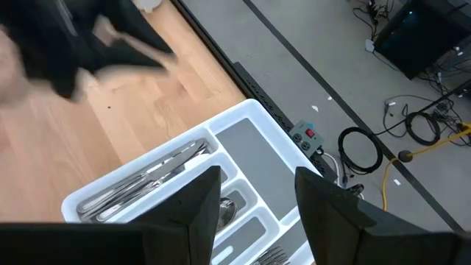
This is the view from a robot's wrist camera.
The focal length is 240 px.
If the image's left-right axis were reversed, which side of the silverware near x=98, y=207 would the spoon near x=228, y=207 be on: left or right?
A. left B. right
A
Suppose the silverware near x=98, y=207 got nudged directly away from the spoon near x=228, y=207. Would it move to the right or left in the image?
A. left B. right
A
